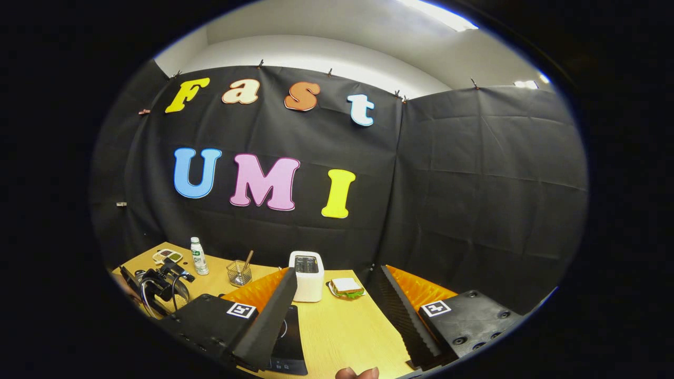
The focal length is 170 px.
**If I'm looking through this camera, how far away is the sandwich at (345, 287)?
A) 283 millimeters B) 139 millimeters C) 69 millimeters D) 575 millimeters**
D

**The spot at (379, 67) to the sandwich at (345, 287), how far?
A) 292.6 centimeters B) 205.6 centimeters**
B

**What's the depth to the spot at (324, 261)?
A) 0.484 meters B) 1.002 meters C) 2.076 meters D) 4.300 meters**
B

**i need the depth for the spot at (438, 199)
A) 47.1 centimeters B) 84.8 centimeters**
B

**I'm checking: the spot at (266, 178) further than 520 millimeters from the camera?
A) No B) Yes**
B

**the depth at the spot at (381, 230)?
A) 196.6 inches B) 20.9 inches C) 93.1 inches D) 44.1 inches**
D

